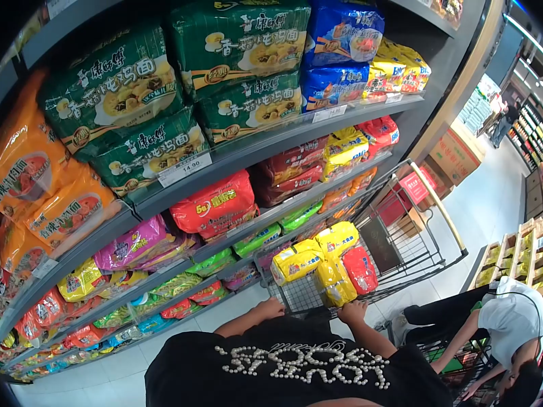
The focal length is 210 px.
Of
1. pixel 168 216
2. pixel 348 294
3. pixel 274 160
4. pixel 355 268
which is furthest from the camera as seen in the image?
pixel 355 268

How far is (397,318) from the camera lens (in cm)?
131.5

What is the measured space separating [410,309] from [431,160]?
1290mm

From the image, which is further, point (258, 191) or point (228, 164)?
point (258, 191)

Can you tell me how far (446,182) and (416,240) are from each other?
1171mm

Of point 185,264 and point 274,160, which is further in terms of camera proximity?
point 185,264

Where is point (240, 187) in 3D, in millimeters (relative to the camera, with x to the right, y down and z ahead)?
(-66, -35, 447)

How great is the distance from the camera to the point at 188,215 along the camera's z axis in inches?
16.21

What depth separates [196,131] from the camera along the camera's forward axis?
1.000 feet

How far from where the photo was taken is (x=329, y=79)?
33.8 centimetres

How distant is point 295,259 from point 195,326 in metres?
1.01

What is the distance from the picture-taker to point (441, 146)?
47.10 inches

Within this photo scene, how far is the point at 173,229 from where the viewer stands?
17.94 inches

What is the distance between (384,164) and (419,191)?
1.918 feet

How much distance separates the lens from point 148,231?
369 millimetres

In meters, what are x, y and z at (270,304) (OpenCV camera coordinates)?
(-0.004, 0.354, 0.675)

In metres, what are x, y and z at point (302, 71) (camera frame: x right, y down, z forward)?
(0.054, -0.242, 0.322)

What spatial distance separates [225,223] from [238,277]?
2.366 ft

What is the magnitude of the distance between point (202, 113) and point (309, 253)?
32.27 inches

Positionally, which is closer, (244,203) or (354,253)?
(244,203)

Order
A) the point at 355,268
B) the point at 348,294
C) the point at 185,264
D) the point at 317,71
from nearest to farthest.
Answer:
the point at 317,71 < the point at 185,264 < the point at 348,294 < the point at 355,268

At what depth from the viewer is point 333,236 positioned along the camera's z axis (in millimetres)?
1022

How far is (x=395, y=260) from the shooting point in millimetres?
864
